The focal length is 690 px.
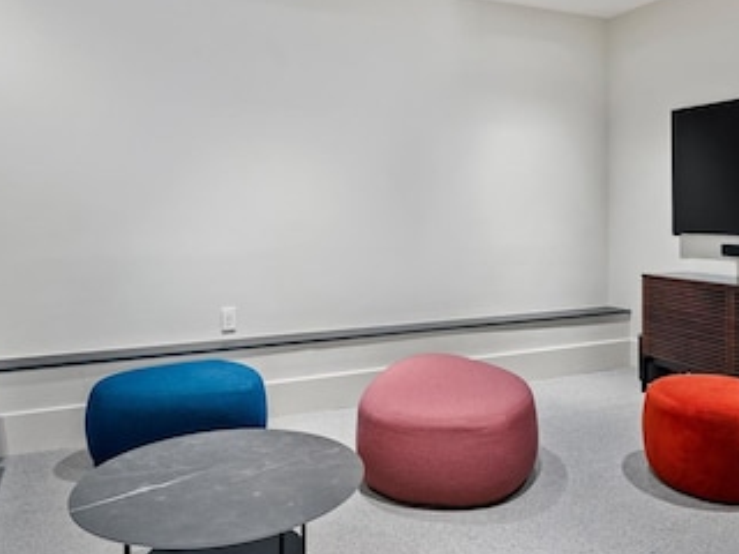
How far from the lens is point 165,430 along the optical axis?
311cm

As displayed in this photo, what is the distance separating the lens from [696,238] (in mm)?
4530

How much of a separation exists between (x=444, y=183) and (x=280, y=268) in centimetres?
128

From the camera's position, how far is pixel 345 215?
443 centimetres

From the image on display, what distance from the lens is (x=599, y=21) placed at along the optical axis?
5.11 meters

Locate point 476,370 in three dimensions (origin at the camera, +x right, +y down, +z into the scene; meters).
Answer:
(0.52, 0.44, 3.34)

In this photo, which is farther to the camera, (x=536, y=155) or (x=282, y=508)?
(x=536, y=155)

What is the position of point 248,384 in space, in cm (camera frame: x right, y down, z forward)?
(-54, 47, 324)

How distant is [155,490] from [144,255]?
2.14 meters

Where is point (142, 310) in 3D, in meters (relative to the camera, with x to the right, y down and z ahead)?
(-1.26, 0.17, 3.99)

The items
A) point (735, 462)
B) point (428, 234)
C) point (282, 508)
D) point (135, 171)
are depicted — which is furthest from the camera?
point (428, 234)

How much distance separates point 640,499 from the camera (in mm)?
2898

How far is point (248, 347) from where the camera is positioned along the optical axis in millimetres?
4050

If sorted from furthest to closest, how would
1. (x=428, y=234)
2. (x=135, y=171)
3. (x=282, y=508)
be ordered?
1. (x=428, y=234)
2. (x=135, y=171)
3. (x=282, y=508)

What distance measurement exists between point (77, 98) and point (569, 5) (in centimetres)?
338

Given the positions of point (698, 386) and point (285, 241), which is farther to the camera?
point (285, 241)

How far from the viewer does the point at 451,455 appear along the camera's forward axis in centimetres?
280

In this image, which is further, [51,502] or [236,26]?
[236,26]

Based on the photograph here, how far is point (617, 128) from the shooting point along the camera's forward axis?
16.8 feet

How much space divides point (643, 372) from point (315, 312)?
2168 millimetres

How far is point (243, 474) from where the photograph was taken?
7.12 ft

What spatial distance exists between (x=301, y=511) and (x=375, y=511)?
3.37 ft

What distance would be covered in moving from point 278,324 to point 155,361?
76 cm
